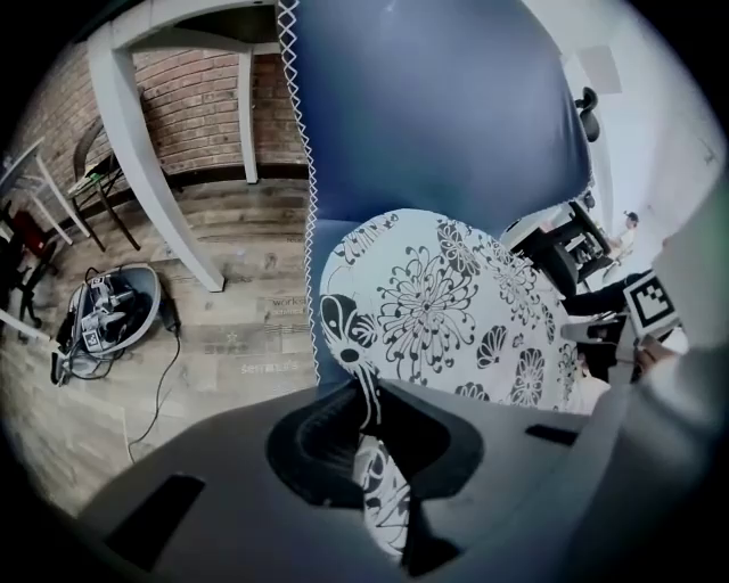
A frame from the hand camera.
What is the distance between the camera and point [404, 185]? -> 16.9 cm
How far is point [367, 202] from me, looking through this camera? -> 17.9 cm
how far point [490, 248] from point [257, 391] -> 65.7 cm
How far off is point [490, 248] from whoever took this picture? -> 22.4 cm
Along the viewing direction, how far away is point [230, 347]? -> 44.5 cm
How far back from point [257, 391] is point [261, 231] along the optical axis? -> 24.7 cm
